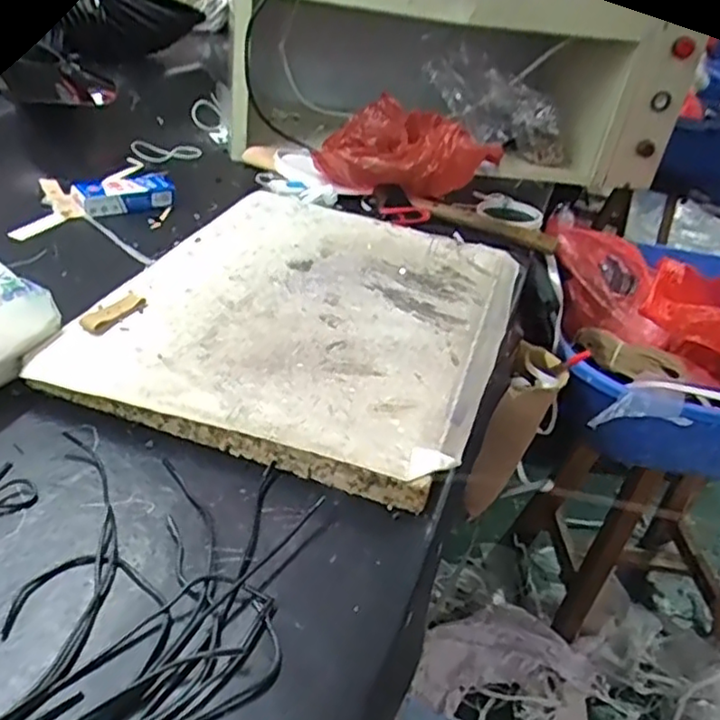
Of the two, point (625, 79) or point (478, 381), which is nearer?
point (478, 381)

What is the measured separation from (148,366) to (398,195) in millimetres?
484

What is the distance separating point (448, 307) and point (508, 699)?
0.736m

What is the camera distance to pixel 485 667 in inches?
41.82

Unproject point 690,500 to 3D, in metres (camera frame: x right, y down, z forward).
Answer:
(0.672, 0.286, 1.364)

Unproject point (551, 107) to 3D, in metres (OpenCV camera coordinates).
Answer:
(0.308, -0.407, 1.080)

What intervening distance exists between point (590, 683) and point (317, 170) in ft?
3.020

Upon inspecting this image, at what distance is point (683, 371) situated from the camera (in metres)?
0.855

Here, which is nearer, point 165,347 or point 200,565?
point 200,565

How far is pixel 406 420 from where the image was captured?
0.472 meters

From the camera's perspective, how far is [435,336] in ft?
1.887

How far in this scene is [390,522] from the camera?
1.395ft

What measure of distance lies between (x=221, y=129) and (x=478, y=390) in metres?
0.731

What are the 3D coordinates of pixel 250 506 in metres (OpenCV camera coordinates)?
(-0.069, 0.092, 0.419)

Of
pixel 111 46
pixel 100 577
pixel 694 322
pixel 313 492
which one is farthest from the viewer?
pixel 111 46

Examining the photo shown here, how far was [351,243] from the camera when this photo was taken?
709 millimetres

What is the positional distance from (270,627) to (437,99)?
92.8cm

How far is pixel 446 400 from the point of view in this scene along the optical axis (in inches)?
19.67

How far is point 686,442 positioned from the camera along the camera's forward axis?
79.3 centimetres

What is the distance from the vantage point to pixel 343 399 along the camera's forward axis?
48.6cm

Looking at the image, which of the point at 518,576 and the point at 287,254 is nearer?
the point at 287,254

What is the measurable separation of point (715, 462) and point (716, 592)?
1.608ft

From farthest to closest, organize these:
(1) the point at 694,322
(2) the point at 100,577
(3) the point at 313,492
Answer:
(1) the point at 694,322 > (3) the point at 313,492 > (2) the point at 100,577
